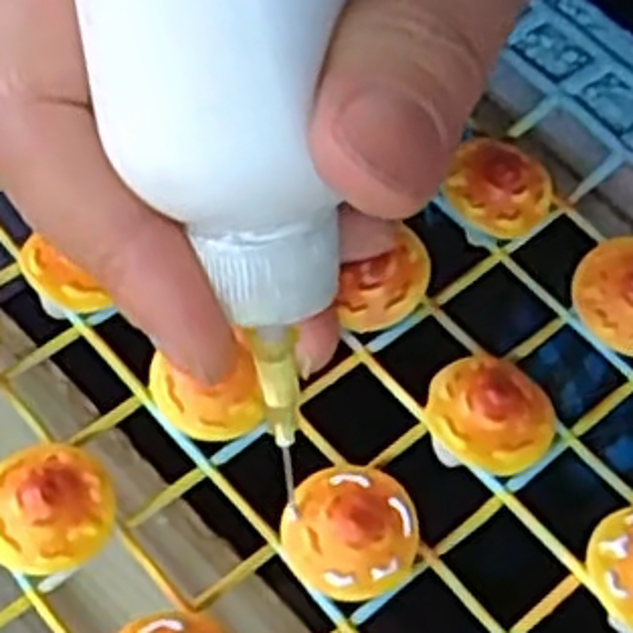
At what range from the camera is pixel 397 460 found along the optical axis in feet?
0.63

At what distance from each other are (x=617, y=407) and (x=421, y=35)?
0.09 meters

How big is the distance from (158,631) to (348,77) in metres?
0.08

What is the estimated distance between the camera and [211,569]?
206mm

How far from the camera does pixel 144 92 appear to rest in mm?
134

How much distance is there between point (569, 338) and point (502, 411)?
2.6 cm

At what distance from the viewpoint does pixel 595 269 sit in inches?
7.99

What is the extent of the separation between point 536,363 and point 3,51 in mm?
103

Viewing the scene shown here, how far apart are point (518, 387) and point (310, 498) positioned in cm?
3.7

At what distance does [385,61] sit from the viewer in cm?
13.2

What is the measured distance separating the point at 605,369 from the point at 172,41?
103 mm

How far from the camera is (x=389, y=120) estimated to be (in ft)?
0.42

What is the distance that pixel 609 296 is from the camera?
201 mm

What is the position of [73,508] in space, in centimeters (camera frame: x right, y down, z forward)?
(-3.5, 2.8, 17.8)

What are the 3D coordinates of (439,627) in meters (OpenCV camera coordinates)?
(0.018, 0.046, 0.179)

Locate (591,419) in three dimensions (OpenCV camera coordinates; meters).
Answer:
(0.045, 0.017, 0.196)

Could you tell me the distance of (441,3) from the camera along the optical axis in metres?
0.14

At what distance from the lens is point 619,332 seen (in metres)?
0.20
